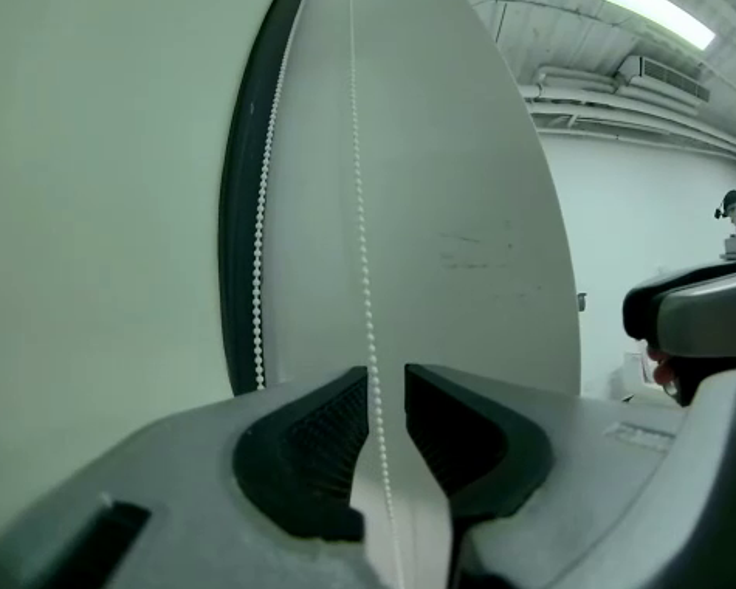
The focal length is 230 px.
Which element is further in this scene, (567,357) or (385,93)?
(385,93)

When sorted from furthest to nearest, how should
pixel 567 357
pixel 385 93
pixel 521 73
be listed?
pixel 521 73
pixel 385 93
pixel 567 357

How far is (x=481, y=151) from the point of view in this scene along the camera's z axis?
0.145 m

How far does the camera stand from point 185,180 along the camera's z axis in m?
0.123

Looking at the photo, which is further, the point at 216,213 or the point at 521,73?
the point at 521,73

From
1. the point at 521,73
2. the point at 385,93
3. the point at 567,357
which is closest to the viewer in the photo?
the point at 567,357

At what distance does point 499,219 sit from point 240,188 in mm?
186

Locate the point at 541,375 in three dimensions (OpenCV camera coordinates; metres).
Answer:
(0.118, 0.060, 0.138)

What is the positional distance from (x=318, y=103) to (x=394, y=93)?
71mm

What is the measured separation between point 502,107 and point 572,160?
2.284m

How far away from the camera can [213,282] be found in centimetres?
14.8

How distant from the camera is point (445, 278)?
0.500 feet

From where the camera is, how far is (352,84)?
165 mm

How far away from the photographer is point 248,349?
0.156m

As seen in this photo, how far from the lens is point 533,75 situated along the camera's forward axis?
1.078m

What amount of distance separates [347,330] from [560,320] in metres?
0.148

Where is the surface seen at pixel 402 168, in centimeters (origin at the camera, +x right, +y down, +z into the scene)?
(2.6, -9.4, 15.8)

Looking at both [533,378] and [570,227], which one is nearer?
[533,378]

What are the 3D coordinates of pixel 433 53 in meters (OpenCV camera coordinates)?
(0.063, -0.230, 0.150)

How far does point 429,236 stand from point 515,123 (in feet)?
0.404

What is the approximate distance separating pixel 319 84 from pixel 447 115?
129 millimetres

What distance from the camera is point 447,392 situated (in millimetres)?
77

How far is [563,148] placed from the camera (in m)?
1.407
